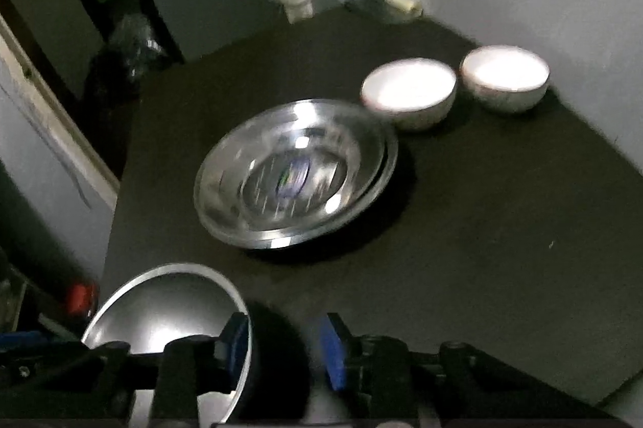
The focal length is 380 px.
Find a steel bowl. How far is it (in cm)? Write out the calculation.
Location: (286, 178)
Edge pixels: (196, 210), (394, 134)
Span in pixels = sqrt((394 - 196)**2 + (210 - 134)**2) = 212 px
Actual span ~ 16.6 cm
Depth = focal length * actual span / span in pixels = 380 * 16.6 / 212 = 29.8 cm
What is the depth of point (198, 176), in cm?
32.0
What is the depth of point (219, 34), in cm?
117.2
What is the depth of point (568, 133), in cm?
25.7
